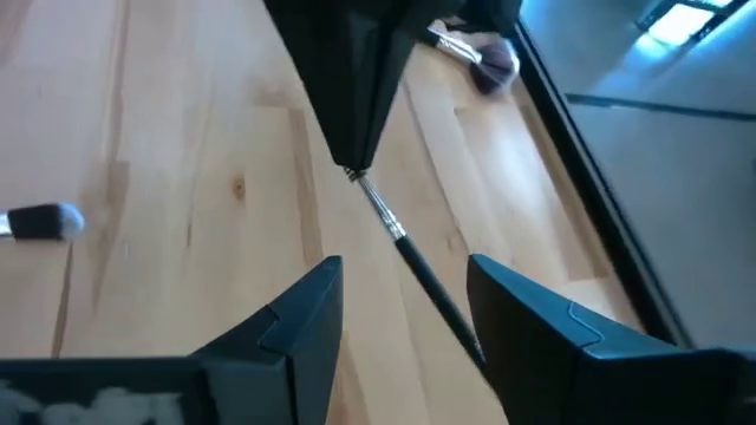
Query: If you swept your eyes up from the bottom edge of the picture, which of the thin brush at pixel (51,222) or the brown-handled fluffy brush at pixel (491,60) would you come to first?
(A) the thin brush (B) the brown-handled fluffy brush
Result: (A)
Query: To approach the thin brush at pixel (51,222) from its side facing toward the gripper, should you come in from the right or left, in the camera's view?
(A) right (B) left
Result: (A)
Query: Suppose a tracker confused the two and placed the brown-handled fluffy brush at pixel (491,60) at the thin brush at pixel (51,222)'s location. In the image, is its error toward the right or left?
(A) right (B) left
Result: (B)
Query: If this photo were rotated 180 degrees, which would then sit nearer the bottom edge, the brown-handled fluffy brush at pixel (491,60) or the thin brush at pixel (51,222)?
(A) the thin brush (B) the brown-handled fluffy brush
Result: (B)
